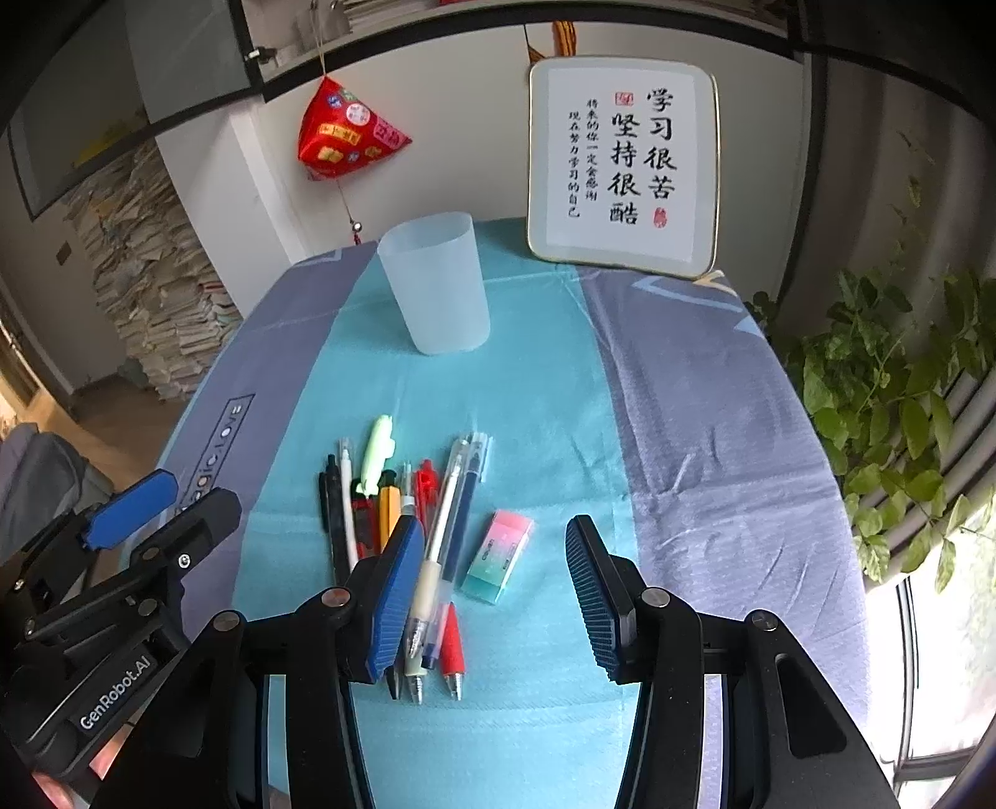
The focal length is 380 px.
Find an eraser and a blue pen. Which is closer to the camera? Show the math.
Eraser: at (506, 540), depth ~ 18.7 cm
Blue pen: at (475, 473), depth ~ 22.0 cm
Depths: 18.7 < 22.0
Closer to the camera: eraser
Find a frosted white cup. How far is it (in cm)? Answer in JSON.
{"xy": [430, 259], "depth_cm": 23.1}
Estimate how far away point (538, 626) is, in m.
0.166
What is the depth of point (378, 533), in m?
0.201
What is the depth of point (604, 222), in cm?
32.6
